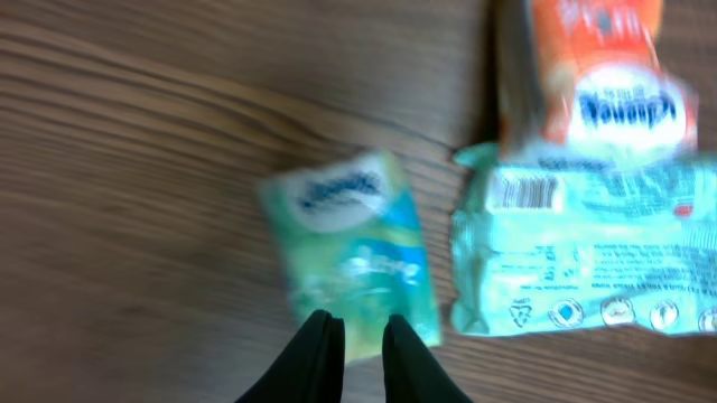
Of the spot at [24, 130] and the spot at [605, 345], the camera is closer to the spot at [24, 130].
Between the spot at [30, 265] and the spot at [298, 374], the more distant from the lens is the spot at [30, 265].
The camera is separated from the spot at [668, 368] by 17.0 cm.
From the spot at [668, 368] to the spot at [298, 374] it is 19.6 cm.
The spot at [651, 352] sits 16.9 cm from the camera.
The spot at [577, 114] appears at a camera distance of 10.6 cm.
